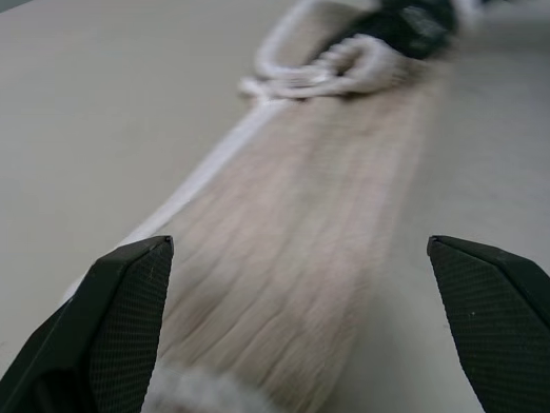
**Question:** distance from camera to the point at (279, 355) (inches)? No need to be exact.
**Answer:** ~5 inches.

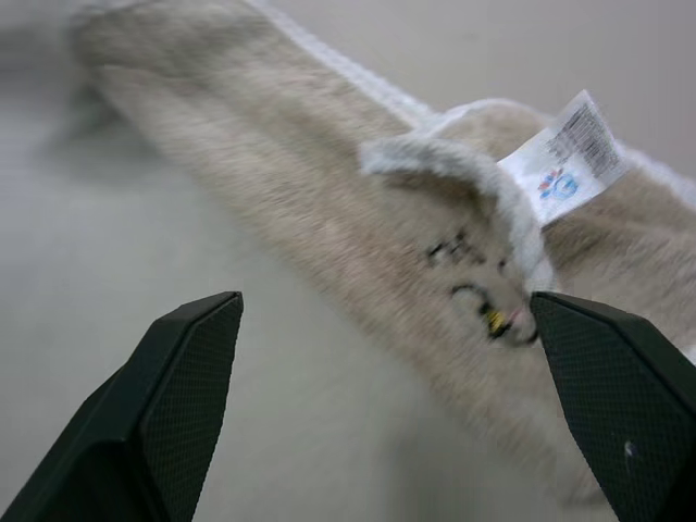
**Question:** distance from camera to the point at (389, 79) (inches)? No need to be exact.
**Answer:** ~9 inches.

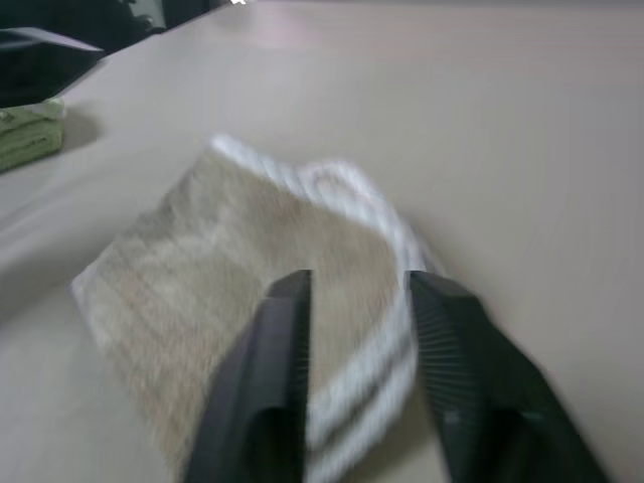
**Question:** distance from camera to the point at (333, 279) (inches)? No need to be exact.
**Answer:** ~6 inches.

